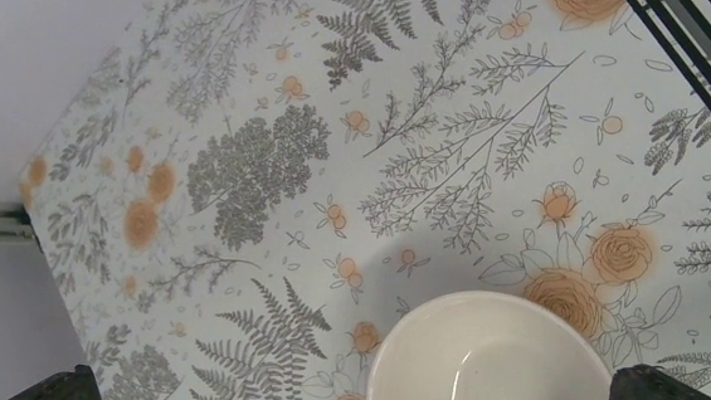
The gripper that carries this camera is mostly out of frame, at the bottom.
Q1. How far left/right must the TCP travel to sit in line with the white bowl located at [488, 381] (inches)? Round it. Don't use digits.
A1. right three inches

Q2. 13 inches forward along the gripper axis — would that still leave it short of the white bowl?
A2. no

